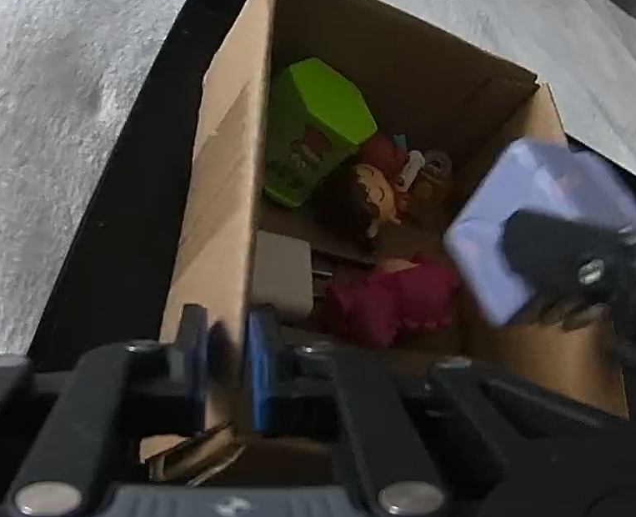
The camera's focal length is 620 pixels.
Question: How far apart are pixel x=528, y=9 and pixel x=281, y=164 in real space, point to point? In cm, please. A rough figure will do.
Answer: 49 cm

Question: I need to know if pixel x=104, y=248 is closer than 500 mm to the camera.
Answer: yes

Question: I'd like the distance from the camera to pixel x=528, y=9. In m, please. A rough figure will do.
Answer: 0.61 m

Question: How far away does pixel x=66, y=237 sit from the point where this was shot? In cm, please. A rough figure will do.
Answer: 24 cm

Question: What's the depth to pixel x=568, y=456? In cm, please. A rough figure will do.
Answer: 7 cm

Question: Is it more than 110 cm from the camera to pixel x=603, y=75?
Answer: no

